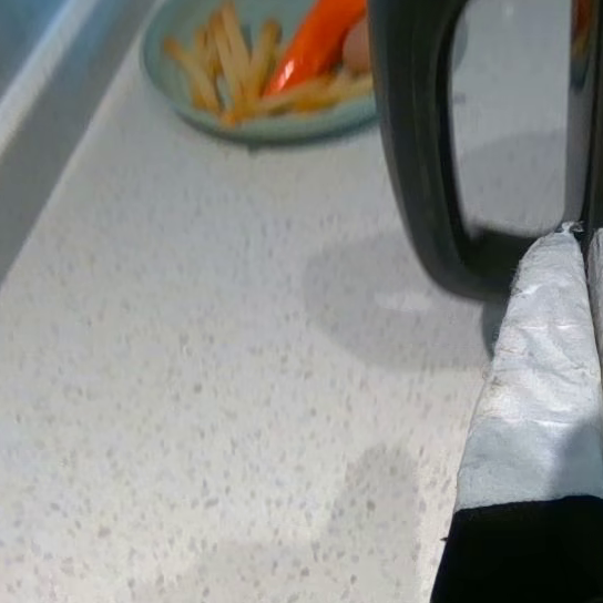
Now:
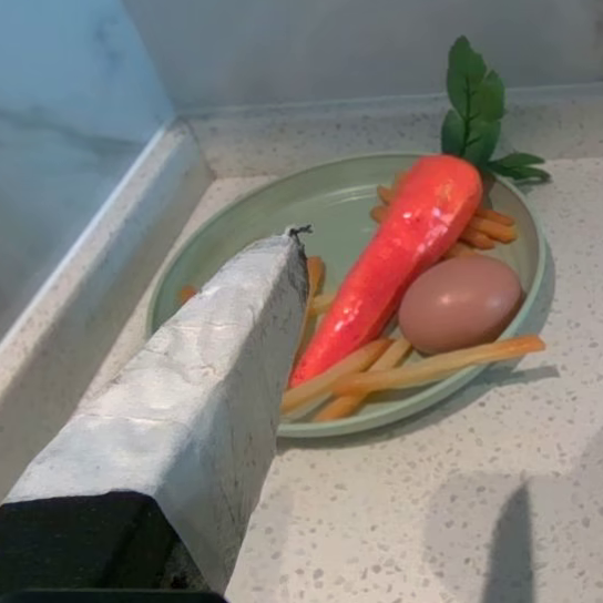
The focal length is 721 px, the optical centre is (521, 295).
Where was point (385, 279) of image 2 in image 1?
[331, 27]
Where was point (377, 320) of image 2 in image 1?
[326, 57]
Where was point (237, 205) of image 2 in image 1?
out of view
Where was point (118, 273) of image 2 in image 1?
[107, 27]
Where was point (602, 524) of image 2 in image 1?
[492, 189]
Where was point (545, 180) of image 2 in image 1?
out of view
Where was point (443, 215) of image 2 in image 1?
out of view
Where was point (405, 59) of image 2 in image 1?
out of view
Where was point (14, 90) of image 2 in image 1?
out of view
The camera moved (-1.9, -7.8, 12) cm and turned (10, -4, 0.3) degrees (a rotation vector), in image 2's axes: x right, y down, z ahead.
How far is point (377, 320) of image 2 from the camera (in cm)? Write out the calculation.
Same point in image 1: (326, 57)
Lens distortion: small
Without the rotation = (326, 57) rotated by (-10, 4, -0.3) degrees = (385, 194)
Parallax in y = 194 - 320 = -126 px
Pixels from centre = 194 - 295 = -101 px
Depth = (focal length * move down - pixels from centre * move ahead) / parallax = (721 * (-7.8) - (-101) * 12) / (-126) = (-5623.8 - (-1212)) / (-126) = -4411.8 / (-126) = 35.0 cm
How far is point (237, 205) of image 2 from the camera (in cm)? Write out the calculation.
Same point in image 1: out of view, so can't triangulate
Depth by eye ~ 41.5 cm
